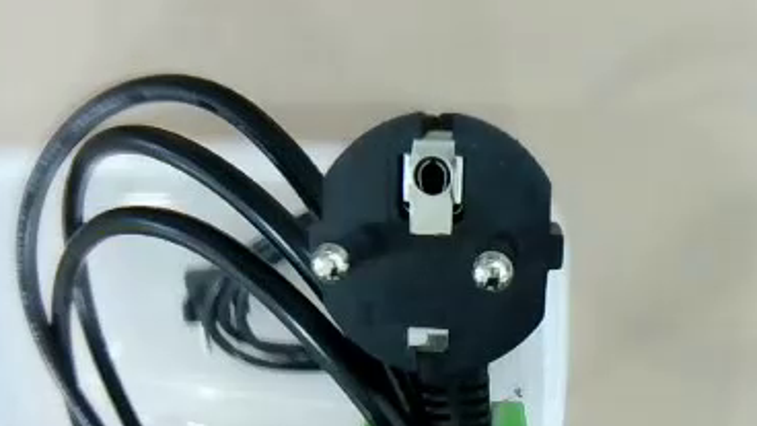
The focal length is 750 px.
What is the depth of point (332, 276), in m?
0.107
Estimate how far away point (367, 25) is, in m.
0.352
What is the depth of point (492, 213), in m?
0.106
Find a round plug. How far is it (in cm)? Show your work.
Pixel: (437, 235)
Opposite edges: (320, 292), (513, 348)
Size in pixels = √((513 - 320)² + (348 - 292)²) = 201 px
True size ≈ 3.0 cm
Depth = focal length × true size / size in pixels = 750 × 3.0 / 201 = 11.2 cm
